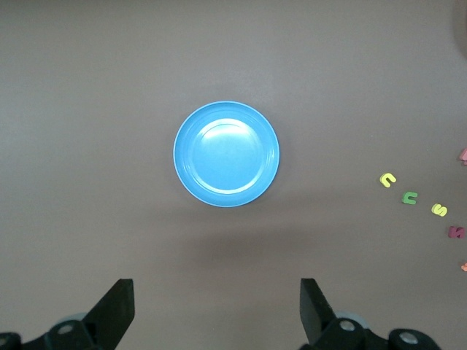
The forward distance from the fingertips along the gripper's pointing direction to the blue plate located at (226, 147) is 386mm.
